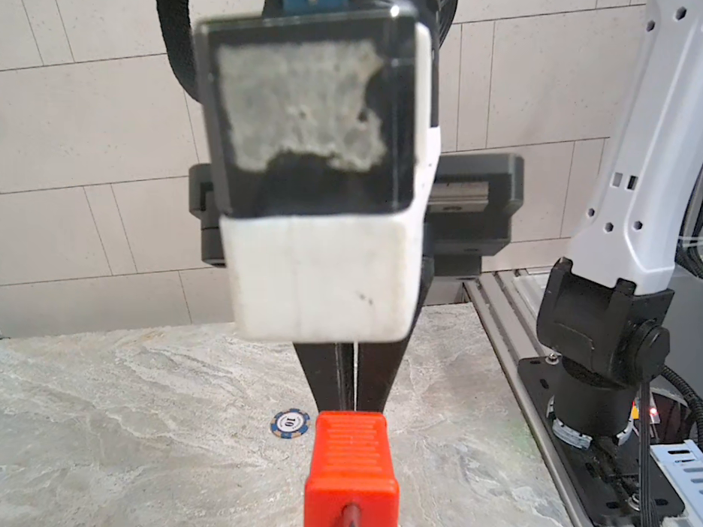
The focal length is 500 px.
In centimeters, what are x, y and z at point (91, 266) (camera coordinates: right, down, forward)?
(-38.0, 0.9, 72.9)

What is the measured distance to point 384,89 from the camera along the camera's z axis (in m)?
0.074

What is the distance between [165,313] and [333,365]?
0.667 meters

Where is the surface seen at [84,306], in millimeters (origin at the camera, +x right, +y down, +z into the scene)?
(-406, 65, 752)

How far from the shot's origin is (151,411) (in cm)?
53.1

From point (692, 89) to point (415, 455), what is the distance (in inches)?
12.78

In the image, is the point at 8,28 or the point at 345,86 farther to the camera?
the point at 8,28

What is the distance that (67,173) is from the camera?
677 mm

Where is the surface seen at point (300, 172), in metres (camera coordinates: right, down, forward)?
(-0.008, -0.012, 0.078)

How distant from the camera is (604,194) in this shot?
38.3 cm

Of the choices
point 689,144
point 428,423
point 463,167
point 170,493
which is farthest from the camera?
point 428,423

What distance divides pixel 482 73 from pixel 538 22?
7.5 centimetres

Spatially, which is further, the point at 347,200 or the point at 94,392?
the point at 94,392

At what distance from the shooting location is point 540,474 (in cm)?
41.9

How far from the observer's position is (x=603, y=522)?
0.369 m

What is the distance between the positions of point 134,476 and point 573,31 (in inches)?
26.07

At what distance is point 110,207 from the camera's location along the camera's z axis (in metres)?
0.698

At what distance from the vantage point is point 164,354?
2.051 feet

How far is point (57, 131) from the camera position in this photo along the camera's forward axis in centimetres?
65.8

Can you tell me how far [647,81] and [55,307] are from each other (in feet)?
2.532

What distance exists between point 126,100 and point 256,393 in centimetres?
37.7

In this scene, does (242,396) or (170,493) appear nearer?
(170,493)

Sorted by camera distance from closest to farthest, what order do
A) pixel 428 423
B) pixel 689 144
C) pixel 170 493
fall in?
pixel 689 144, pixel 170 493, pixel 428 423
